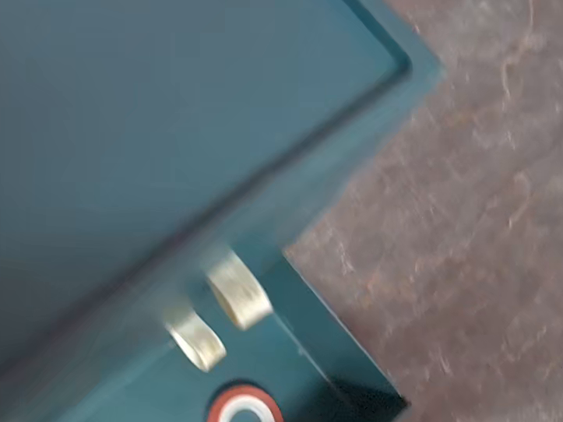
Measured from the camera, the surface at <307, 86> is 18.0 cm away.
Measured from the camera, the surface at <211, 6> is 18.0 cm away.
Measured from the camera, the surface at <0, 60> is 14.8 cm away.
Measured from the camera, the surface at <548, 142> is 54.6 cm away.
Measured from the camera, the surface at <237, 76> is 17.3 cm away.
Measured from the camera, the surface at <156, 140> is 15.4 cm away.
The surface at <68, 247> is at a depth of 13.2 cm.
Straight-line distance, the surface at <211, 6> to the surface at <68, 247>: 9.1 cm.
